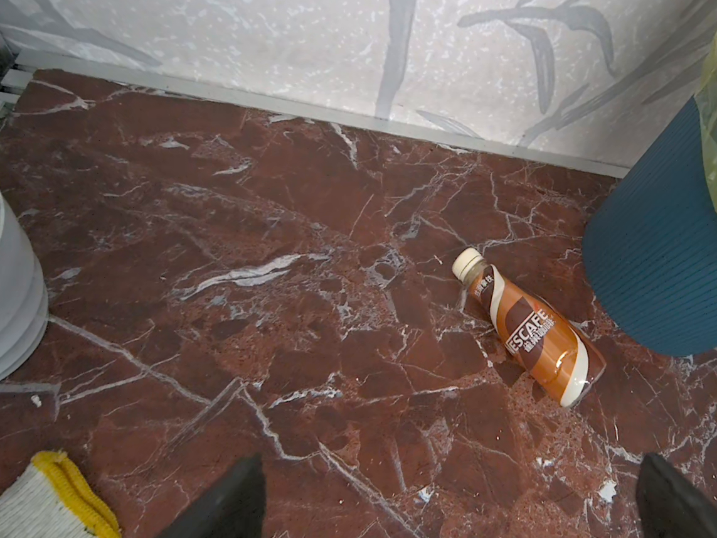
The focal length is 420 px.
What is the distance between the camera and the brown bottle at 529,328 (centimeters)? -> That's 36.1 cm.
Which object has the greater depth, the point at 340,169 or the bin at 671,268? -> The point at 340,169 is more distant.
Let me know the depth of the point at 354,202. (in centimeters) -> 45.8 cm.
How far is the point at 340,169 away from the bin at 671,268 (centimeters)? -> Around 35.0 cm, point to point.
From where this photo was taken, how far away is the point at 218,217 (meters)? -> It's 0.428 m away.
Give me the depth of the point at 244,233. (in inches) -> The camera is 16.7 in from the point at 244,233.
